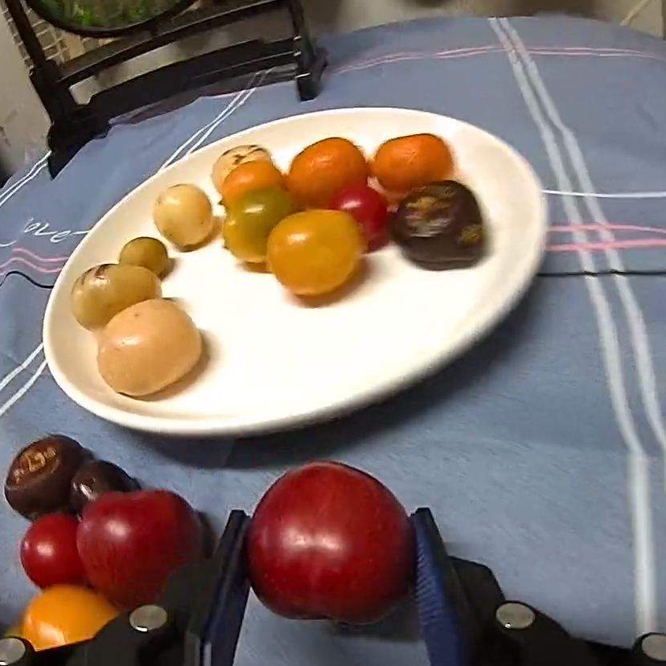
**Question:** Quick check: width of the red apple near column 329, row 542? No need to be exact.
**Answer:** 4 cm or so.

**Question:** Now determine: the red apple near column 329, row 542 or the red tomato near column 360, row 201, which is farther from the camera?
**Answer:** I'd go with the red tomato.

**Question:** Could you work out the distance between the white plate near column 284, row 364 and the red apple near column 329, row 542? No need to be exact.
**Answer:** The distance is about 12 cm.

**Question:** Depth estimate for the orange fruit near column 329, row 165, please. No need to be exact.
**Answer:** Looks like 23 cm.

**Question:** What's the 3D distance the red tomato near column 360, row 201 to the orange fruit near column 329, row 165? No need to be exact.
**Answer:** They're about 3 cm apart.

